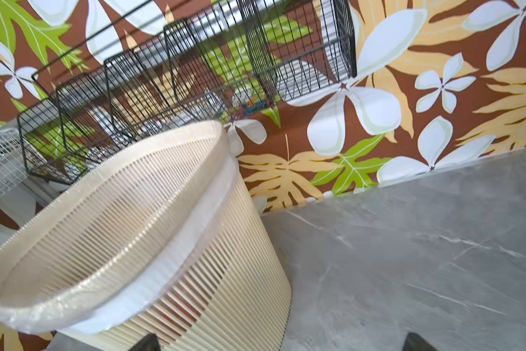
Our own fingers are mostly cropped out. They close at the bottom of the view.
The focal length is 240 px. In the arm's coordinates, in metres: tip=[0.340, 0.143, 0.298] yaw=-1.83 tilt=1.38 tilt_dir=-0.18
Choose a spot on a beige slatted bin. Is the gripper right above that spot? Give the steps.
Beige slatted bin: at (147, 253)
Where the gripper would land: below the image
Error right in the image ≈ -0.099 m
Error up in the image ≈ 0.076 m
Image right, in the arm's axes = (cos(yaw), sin(yaw)) = (cos(-1.83), sin(-1.83)) = (-0.256, -0.967)
Image up, in the arm's axes = (-sin(yaw), cos(yaw)) = (0.967, -0.256)
Move = error right × image right + error up × image up = -0.099 × (-0.256, -0.967) + 0.076 × (0.967, -0.256) = (0.099, 0.076) m
Target = tip + move = (0.340, 0.143) + (0.099, 0.076) = (0.439, 0.219) m
Length of the move = √(0.099² + 0.076²) = 0.125 m
Lined up (within 0.02 m)? 0.125 ≥ 0.02, so no
